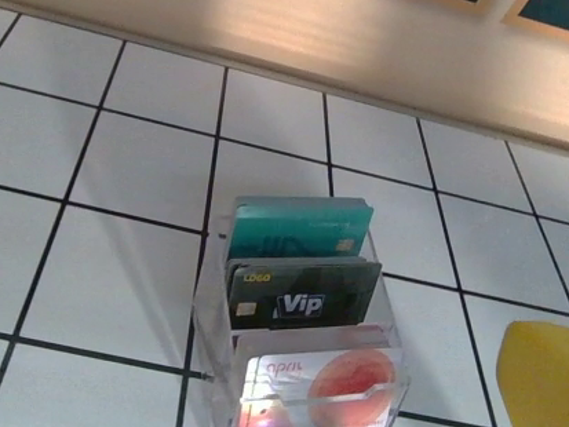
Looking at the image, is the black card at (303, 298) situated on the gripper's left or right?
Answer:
right
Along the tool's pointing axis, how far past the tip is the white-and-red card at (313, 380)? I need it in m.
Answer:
roughly 0.133 m
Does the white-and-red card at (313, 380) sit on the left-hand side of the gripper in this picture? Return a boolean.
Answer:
false
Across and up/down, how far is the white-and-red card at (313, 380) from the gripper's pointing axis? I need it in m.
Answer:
right by 0.047 m, down by 0.163 m
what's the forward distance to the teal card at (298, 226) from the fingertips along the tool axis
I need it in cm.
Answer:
roughly 20.0 cm
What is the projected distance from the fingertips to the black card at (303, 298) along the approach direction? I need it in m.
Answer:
roughly 0.174 m
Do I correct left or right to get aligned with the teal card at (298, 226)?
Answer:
right
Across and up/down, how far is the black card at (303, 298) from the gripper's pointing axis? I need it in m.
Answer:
right by 0.045 m, down by 0.144 m
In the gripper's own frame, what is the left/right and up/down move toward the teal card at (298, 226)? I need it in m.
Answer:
right by 0.043 m, down by 0.112 m
